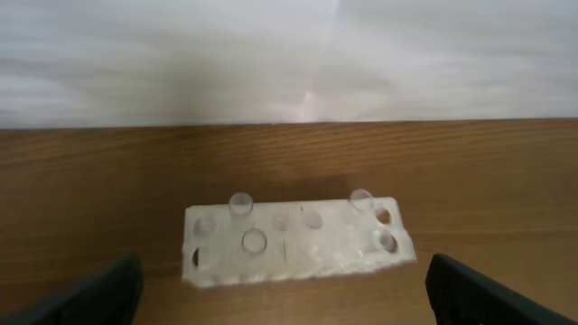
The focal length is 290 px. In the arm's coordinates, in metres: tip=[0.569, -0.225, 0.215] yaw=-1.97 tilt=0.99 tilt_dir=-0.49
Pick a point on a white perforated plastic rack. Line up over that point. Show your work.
White perforated plastic rack: pixel (259, 242)
Spot straight below the gripper: (253, 308)
Gap right in the image: about -0.003 m
Gap up in the image: about 0.043 m
Image right, in the arm's axes = (cos(yaw), sin(yaw)) = (cos(-1.97), sin(-1.97)) = (-0.389, -0.921)
Image up, in the arm's axes = (-sin(yaw), cos(yaw)) = (0.921, -0.389)
Move = gap right * image right + gap up * image up = -0.003 * (-0.389, -0.921) + 0.043 * (0.921, -0.389) = (0.041, -0.014) m
Goal = tip + move = (0.569, -0.225) + (0.041, -0.014) = (0.610, -0.239) m
Distance to move = sqrt(0.041^2 + (-0.014)^2) = 0.043 m
Lined up already (within 0.02 m)? 0.043 >= 0.02, so no
